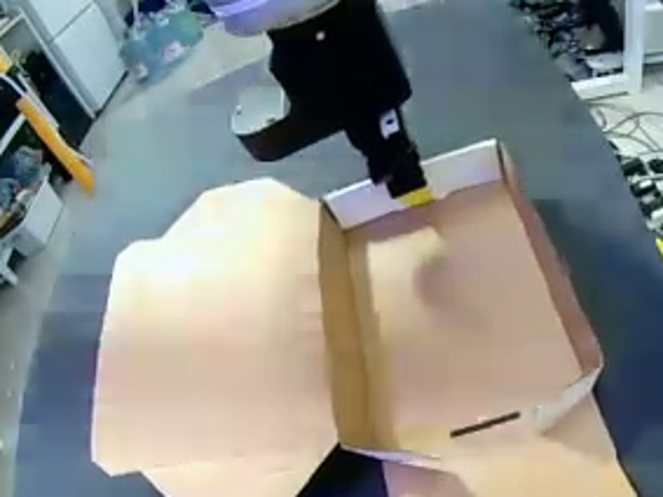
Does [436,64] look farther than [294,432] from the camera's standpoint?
Yes

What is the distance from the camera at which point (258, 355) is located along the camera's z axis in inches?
12.07

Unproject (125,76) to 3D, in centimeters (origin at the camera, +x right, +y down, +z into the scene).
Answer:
(-198.2, -159.5, 410.2)

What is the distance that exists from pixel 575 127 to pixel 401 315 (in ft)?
0.777

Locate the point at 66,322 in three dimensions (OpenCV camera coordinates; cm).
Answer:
(-33.7, 7.1, 55.1)

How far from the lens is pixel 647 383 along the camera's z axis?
23.9 cm

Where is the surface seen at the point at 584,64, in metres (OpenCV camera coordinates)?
(0.873, -0.727, 1.588)

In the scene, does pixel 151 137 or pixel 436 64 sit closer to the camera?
pixel 436 64

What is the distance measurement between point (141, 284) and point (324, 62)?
221 mm

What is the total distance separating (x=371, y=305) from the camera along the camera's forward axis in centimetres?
35.7

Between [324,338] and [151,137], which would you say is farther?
[151,137]

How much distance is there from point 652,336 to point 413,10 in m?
0.611

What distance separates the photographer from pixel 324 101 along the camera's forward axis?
0.271 meters

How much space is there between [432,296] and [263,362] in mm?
126

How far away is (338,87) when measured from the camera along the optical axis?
265mm

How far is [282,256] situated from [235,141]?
304 mm

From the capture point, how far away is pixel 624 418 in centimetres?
23.3

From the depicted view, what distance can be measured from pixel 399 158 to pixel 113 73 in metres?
4.478

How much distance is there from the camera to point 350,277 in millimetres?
375

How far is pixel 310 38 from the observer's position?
0.239 m

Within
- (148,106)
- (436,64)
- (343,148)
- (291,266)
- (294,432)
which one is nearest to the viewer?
(294,432)

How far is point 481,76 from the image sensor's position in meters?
0.504

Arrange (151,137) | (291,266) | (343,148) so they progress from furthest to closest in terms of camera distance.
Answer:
(151,137)
(343,148)
(291,266)
